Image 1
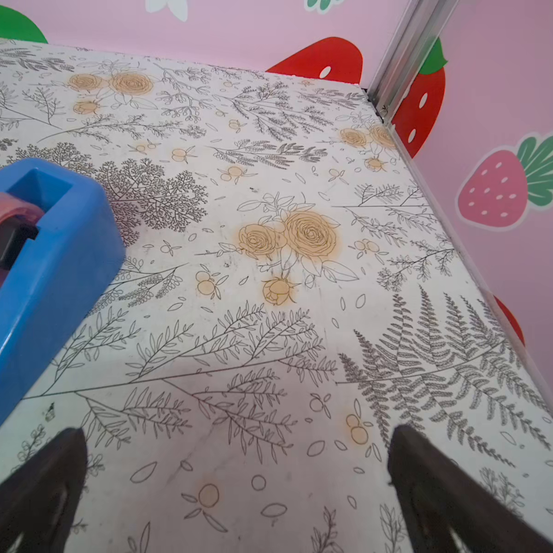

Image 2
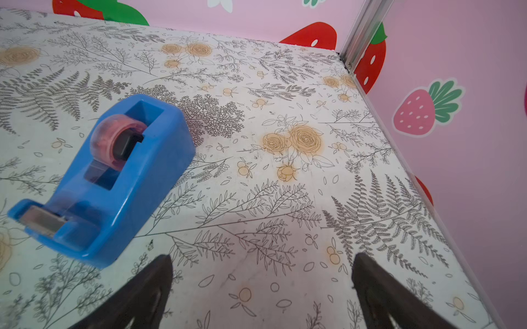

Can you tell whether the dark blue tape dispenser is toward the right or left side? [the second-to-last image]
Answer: left
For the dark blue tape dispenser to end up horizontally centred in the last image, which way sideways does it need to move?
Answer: right
